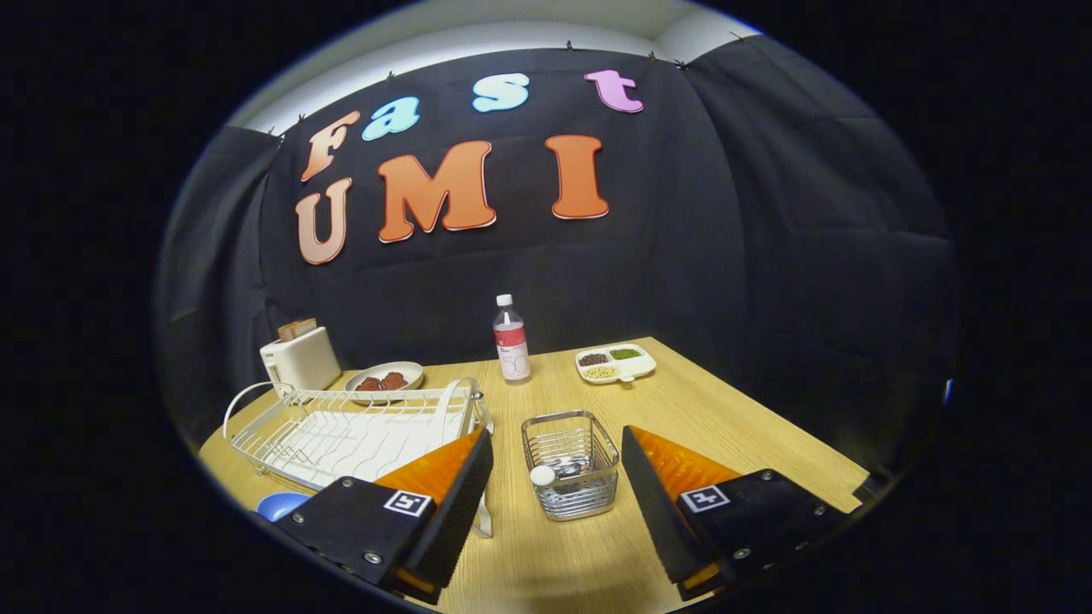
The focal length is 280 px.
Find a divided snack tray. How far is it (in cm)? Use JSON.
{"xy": [631, 367], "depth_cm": 49.9}
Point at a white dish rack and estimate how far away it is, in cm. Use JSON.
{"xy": [365, 433], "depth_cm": 34.4}
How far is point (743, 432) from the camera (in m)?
0.27
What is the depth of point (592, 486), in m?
0.19
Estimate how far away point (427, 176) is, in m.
0.63
